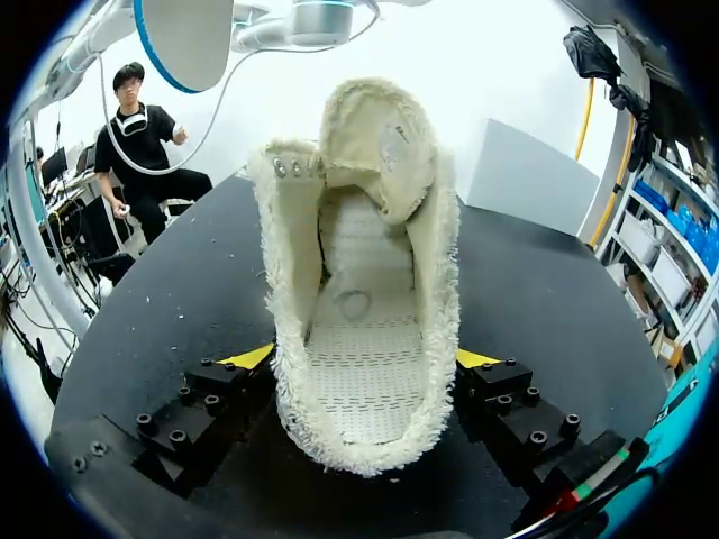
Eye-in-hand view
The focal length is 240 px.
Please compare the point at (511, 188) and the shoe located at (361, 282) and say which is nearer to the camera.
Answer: The shoe located at (361, 282) is the nearer one.
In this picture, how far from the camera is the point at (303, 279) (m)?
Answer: 0.131 meters from the camera.
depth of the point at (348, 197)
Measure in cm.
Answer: It's about 16.3 centimeters away.
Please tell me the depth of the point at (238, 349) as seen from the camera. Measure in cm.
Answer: The camera is 11.8 centimeters from the point at (238, 349).
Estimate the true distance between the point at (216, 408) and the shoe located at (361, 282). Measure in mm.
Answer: Best guess: 115 millimeters.
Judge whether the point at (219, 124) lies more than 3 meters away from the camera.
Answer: no
